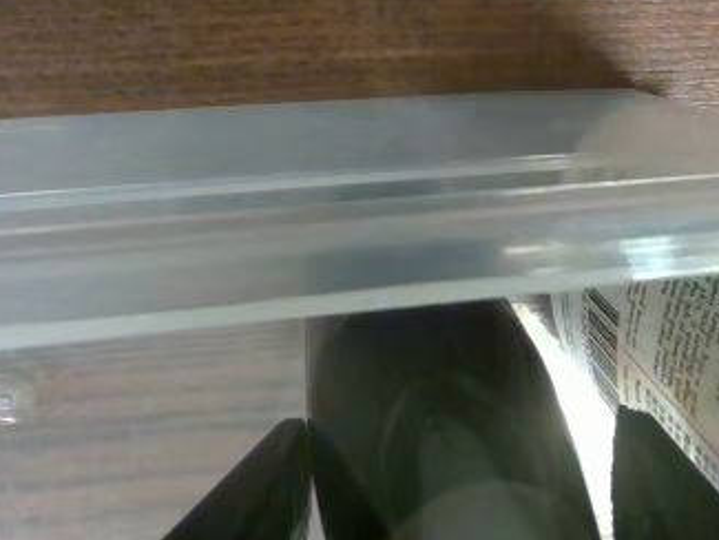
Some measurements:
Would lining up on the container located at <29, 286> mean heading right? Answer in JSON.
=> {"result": false}
